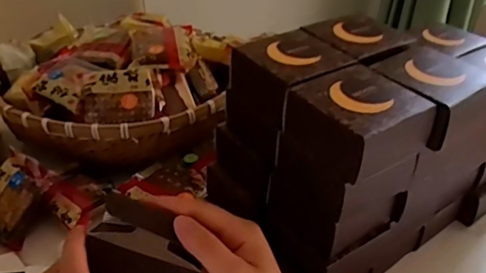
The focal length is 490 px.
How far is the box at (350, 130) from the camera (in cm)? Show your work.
Edge pixels: (291, 90), (412, 154)
Real span ≈ 11.4 cm
Apparent span = √((412 - 291)² + (154 - 90)²) = 137 px
Depth = focal length · real span / apparent span = 490 · 11.4 / 137 = 40.8 cm
